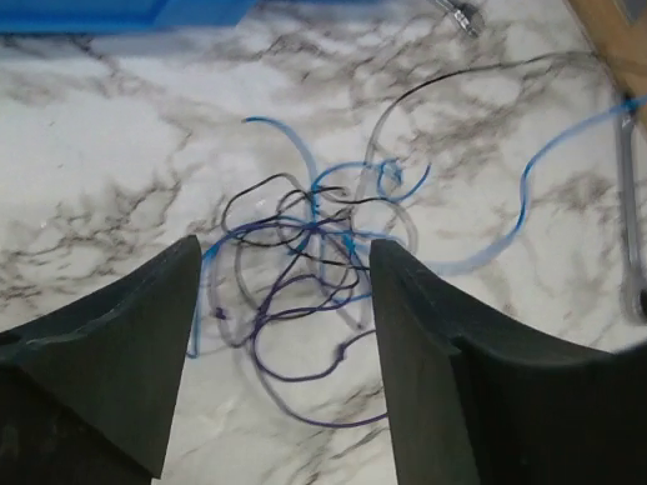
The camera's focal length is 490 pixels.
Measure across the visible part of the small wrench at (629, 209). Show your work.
True span ≈ 20.1 cm
Edges: (620, 113), (640, 323)
Span in the image = sqrt((640 - 620)^2 + (323 - 113)^2) = 211 px
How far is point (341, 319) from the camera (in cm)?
27.1
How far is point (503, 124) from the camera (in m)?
0.385
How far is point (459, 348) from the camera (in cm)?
7.0
